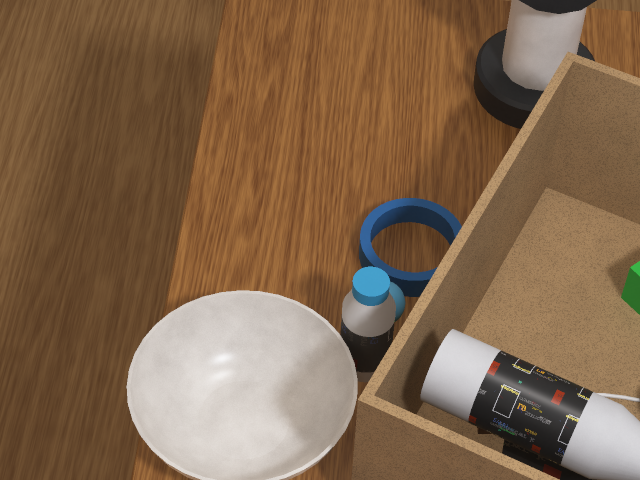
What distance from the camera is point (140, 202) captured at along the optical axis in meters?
2.345

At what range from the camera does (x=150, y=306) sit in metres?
2.226

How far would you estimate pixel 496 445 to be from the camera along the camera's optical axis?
1273 mm

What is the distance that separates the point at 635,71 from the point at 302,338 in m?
0.486

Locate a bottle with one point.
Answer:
[368, 320]

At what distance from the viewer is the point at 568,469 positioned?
1167 mm

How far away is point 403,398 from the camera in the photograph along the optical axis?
3.969 ft

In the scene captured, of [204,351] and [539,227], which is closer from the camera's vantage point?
[204,351]

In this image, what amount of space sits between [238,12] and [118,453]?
0.738 m

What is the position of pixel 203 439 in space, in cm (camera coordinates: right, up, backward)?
(-9.6, -16.4, -126.9)

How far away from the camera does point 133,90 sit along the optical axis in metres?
2.489

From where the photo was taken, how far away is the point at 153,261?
89.61 inches

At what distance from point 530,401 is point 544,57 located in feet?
1.426

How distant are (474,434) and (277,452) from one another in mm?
164

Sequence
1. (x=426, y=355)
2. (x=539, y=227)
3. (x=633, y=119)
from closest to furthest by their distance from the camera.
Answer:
(x=426, y=355) → (x=633, y=119) → (x=539, y=227)

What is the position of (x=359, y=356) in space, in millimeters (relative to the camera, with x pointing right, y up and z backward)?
(33, -97, -1283)

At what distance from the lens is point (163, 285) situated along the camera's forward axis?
88.56 inches

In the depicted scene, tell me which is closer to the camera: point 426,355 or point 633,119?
point 426,355
